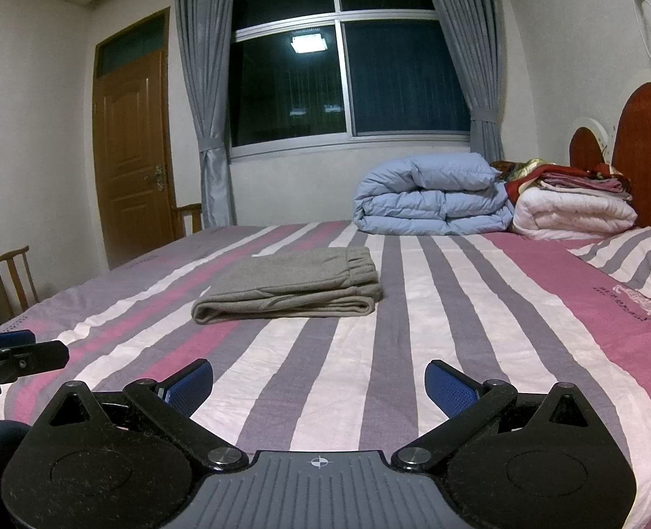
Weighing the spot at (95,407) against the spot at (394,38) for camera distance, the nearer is the spot at (95,407).
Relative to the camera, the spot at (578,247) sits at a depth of 0.73 m.
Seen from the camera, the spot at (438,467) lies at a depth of 0.05 m.
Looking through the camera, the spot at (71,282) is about 1.96 m away.
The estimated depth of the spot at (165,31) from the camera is 1.77 m.
